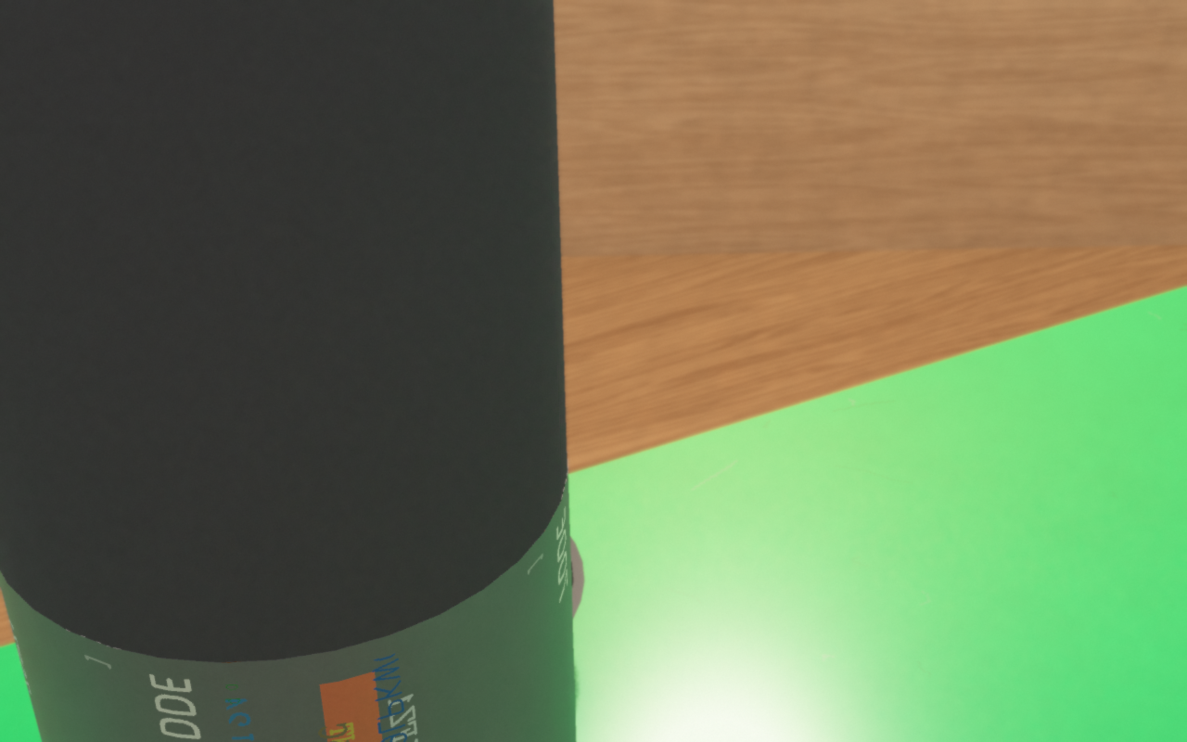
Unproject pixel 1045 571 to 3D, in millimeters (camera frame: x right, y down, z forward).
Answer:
(129, 57, 475)

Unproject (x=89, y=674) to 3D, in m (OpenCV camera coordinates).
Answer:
(-0.069, 0.042, 0.229)

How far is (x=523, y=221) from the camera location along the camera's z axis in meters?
0.21

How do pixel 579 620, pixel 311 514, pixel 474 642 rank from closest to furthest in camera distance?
pixel 311 514 → pixel 474 642 → pixel 579 620

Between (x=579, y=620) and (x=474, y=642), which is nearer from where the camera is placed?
(x=474, y=642)

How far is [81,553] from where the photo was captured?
21.5 centimetres

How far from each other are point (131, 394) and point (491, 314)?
0.150 feet

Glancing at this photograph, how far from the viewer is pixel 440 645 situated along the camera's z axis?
0.754 feet

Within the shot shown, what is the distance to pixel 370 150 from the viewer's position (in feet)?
0.62

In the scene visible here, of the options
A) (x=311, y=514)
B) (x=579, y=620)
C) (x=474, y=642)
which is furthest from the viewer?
(x=579, y=620)

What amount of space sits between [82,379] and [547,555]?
0.08 meters

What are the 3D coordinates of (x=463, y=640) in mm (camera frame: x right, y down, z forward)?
(-18, 38, 233)

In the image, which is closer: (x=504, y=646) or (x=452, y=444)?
(x=452, y=444)

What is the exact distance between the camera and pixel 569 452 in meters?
2.09

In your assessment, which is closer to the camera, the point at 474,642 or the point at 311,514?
the point at 311,514

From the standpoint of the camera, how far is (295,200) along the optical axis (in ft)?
0.61

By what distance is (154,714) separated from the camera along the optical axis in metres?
0.23

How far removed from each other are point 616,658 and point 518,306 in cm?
24.5

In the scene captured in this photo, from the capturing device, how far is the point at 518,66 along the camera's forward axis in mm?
203

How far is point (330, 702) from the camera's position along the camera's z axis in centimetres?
22.6

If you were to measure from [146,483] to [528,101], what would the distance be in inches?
2.63

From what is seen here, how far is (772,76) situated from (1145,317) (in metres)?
1.83

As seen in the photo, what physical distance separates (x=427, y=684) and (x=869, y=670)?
0.23 metres
